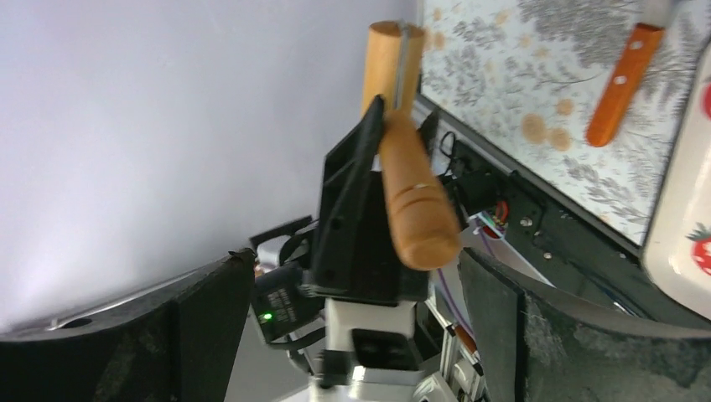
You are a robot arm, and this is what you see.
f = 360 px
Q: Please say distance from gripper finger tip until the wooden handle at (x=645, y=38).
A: 32.1 cm
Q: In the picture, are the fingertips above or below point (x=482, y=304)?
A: Above
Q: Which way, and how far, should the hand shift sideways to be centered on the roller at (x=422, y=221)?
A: Right by 2.8 cm
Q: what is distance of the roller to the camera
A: 15.5 cm
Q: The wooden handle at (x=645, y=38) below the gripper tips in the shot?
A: No
